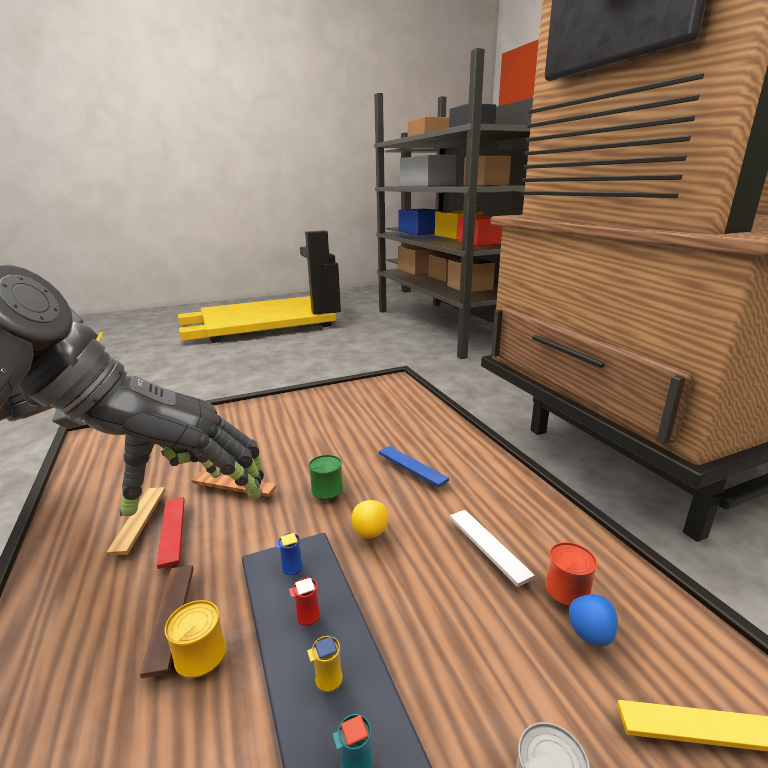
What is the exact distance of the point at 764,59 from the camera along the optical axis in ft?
3.97

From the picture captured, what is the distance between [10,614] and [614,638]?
2.511 feet

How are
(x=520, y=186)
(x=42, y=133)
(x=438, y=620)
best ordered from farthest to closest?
(x=42, y=133)
(x=520, y=186)
(x=438, y=620)

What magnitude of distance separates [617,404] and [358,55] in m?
5.75

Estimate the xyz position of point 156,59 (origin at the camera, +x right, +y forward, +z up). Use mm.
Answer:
(-2397, 4927, 3419)

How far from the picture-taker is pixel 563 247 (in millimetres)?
1919

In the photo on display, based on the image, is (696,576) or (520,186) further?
(520,186)

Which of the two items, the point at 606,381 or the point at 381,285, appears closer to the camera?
the point at 606,381

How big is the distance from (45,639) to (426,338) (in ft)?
13.09

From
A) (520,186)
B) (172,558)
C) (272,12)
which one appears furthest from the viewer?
(272,12)

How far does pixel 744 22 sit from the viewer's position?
121.6cm

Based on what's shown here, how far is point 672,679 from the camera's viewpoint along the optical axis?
525 mm

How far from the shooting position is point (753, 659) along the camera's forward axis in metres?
0.55

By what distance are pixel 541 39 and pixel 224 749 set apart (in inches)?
91.95

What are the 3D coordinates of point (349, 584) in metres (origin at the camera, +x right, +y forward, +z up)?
(-0.049, 0.657, -0.282)

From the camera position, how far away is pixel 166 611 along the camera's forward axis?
1.960 feet

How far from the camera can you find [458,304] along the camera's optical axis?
3.73 m

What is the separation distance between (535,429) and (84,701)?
8.205ft

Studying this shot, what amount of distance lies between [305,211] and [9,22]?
3228 mm

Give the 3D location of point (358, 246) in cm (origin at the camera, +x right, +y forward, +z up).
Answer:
(-35.5, 650.5, 191.3)

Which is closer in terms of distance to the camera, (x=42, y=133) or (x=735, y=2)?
(x=735, y=2)

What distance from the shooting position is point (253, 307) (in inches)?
196.73

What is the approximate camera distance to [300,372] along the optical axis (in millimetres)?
3677
